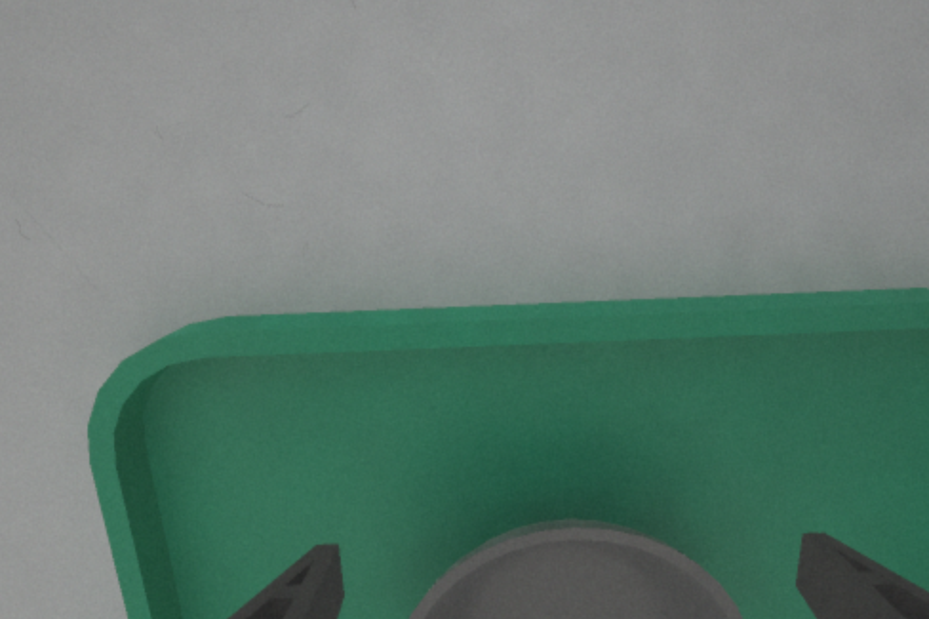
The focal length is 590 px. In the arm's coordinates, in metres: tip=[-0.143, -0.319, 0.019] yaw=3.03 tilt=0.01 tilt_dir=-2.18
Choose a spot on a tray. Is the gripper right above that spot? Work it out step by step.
Tray: at (602, 442)
Where the gripper would land: (563, 531)
Gap right in the picture ≈ 0.011 m
Gap up in the picture ≈ 0.014 m
Picture right, in the arm's axes = (cos(yaw), sin(yaw)) = (cos(3.03), sin(3.03)) = (-0.994, 0.111)
Picture up, in the arm's axes = (-sin(yaw), cos(yaw)) = (-0.111, -0.994)
Move = gap right × picture right + gap up × picture up = 0.011 × (-0.994, 0.111) + 0.014 × (-0.111, -0.994) = (-0.012, -0.013) m
Goal = tip + move = (-0.143, -0.319) + (-0.012, -0.013) = (-0.155, -0.332) m
Distance to move = √((-0.012)² + (-0.013)²) = 0.018 m
Lined up (within 0.02 m)? 0.018 < 0.02, so yes
